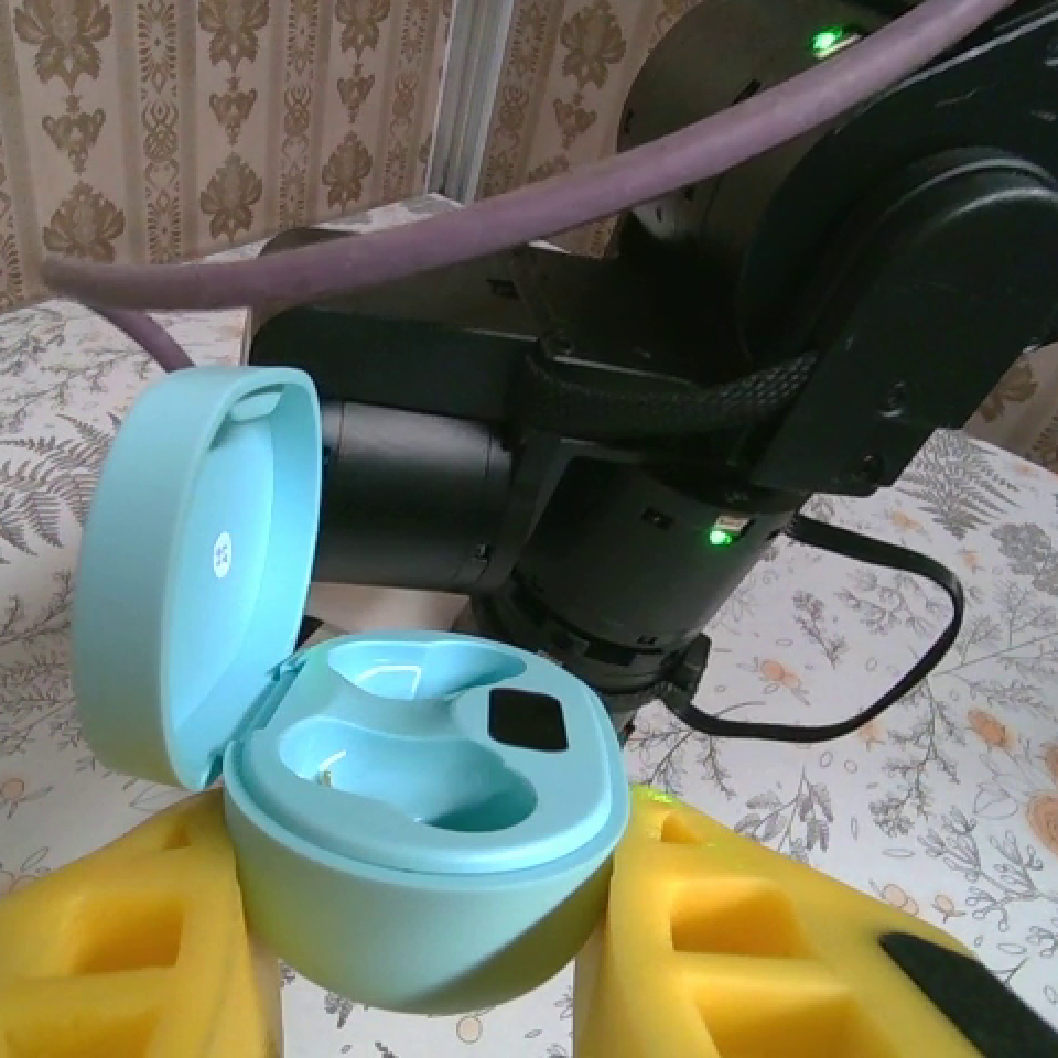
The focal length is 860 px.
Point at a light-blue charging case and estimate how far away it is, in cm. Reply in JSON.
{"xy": [426, 854], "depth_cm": 6.8}
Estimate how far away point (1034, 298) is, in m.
0.13
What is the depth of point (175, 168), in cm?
66.5
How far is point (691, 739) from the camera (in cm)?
38.5
